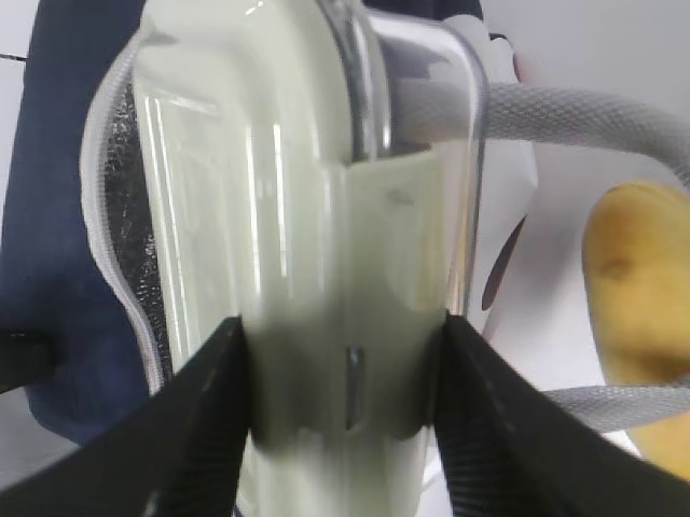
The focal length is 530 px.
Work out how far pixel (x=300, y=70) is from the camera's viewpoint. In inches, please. about 3.4 inches
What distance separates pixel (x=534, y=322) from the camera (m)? about 0.293 meters
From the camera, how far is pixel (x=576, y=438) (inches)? about 2.8 inches
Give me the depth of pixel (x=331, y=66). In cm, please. about 8.5 centimeters
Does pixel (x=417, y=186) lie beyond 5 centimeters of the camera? yes
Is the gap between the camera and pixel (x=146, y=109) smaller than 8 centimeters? no
